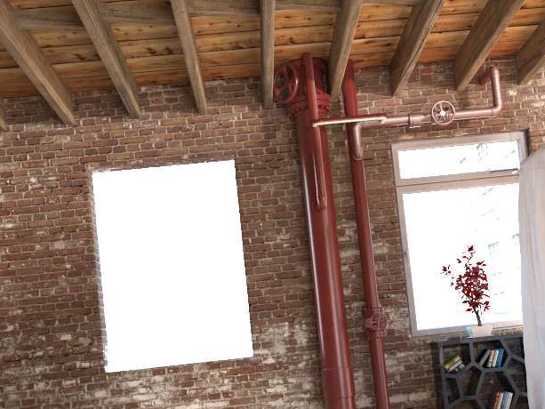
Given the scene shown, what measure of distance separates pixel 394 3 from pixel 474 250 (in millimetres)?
2462

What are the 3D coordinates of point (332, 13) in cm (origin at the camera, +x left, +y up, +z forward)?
(-46, 144, 612)

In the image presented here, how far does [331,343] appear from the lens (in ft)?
21.4

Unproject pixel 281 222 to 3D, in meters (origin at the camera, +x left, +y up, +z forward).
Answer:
(-0.08, -0.17, 7.01)

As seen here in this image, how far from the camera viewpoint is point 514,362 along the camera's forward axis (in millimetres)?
6805

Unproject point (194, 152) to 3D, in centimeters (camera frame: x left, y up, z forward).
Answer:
(69, 45, 710)

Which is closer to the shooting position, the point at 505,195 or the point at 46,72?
the point at 46,72

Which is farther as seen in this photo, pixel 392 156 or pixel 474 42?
pixel 392 156

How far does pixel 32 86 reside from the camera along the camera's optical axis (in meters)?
6.95

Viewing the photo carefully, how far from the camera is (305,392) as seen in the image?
22.2 feet

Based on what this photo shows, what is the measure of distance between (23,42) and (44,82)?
499 mm

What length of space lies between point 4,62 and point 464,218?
412cm

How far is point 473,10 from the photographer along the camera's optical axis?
6287mm

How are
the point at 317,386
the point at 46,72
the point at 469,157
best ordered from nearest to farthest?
the point at 46,72 → the point at 317,386 → the point at 469,157

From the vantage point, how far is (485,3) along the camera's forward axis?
6.19m

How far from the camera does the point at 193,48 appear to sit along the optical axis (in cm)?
586

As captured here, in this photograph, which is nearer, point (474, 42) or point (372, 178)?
point (474, 42)

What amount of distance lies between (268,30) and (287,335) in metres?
2.65

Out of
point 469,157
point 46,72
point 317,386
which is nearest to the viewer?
point 46,72

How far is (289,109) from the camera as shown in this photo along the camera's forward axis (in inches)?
273

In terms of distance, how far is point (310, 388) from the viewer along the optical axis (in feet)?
22.2

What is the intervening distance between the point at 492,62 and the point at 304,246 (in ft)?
7.96

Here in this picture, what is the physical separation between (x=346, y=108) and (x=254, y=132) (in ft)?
2.78
